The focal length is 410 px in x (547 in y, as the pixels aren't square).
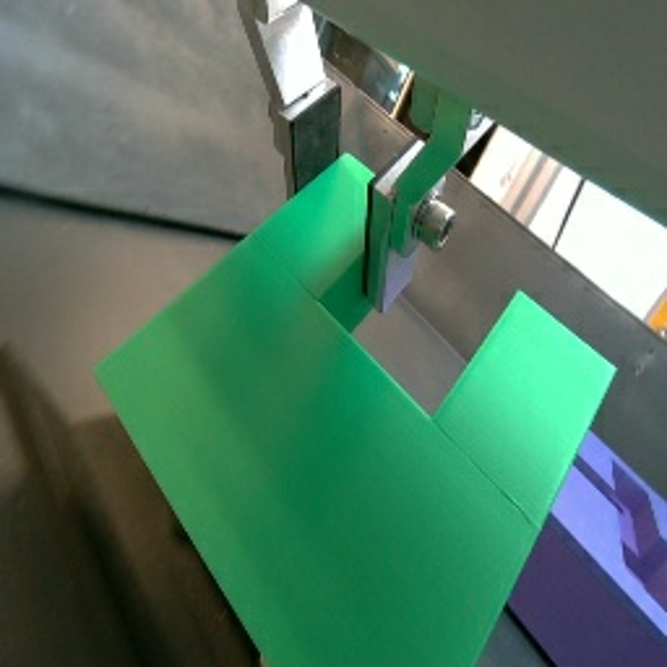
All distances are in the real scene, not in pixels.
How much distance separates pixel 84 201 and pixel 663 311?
626 millimetres

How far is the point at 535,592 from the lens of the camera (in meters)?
0.223

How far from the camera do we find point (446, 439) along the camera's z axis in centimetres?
9.7

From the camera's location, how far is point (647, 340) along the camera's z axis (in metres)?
0.450

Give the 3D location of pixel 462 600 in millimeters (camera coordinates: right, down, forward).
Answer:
(28, 41, 82)

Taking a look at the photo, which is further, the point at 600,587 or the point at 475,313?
the point at 475,313

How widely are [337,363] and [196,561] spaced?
8.4cm

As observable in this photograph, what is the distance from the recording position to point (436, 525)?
0.291 ft

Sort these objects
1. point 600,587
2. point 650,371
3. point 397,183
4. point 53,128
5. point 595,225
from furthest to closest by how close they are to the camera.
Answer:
point 595,225
point 650,371
point 53,128
point 600,587
point 397,183

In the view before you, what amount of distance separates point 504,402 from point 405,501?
0.033m

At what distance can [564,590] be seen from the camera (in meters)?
0.215

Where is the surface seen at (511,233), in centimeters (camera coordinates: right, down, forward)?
(23.8, -9.6, 51.8)

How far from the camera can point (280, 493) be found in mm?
92

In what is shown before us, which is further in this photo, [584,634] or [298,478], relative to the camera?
[584,634]

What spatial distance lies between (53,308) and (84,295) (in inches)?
0.79

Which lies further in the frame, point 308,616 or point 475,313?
point 475,313

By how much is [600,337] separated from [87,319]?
515mm

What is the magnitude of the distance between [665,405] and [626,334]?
6.7 cm

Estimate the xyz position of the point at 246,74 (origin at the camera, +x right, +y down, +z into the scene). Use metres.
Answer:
(-0.082, -0.200, 0.417)

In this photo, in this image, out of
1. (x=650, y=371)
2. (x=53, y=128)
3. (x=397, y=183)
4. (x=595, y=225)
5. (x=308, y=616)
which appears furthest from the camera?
(x=595, y=225)

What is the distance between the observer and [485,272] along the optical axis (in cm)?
52.8

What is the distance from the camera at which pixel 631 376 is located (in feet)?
1.488

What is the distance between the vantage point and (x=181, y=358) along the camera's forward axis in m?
0.108
